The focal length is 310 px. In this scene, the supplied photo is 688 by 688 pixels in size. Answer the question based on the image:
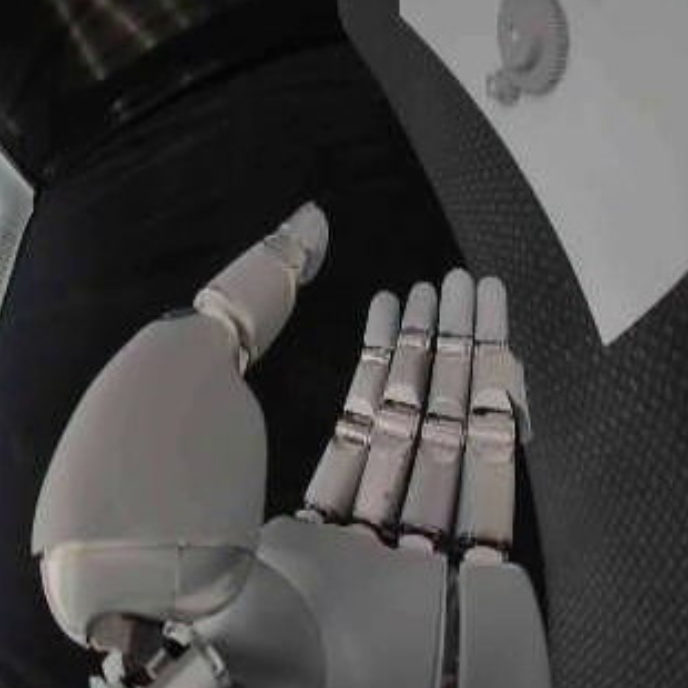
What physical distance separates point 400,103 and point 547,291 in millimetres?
339

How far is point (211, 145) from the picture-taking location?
0.992 metres

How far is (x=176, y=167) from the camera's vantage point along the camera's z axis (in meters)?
0.972

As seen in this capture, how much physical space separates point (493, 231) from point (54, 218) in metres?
1.759

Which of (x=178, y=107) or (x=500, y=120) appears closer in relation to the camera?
(x=500, y=120)

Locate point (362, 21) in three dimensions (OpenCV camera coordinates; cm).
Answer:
(5.8, -47.7, 44.5)

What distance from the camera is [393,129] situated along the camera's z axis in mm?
939

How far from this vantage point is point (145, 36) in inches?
35.69

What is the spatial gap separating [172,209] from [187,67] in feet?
2.486

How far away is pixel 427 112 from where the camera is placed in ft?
1.124

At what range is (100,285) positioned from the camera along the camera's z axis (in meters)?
0.816

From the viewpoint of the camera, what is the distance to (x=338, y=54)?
3.759ft

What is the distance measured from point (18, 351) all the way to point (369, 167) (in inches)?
58.17

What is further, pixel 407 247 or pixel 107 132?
pixel 107 132

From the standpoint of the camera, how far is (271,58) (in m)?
1.183

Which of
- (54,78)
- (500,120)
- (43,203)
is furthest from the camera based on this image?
(43,203)

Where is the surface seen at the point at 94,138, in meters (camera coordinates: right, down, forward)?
(-1.314, -0.928, 1.122)

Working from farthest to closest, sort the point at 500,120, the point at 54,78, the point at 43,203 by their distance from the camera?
the point at 43,203 > the point at 54,78 > the point at 500,120

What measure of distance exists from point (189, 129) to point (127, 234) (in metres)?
0.471

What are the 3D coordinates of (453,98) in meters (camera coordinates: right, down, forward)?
(0.123, -0.202, 0.273)

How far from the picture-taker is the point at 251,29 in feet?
3.562

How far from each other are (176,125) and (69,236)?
631mm

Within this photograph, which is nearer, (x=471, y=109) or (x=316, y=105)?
(x=471, y=109)
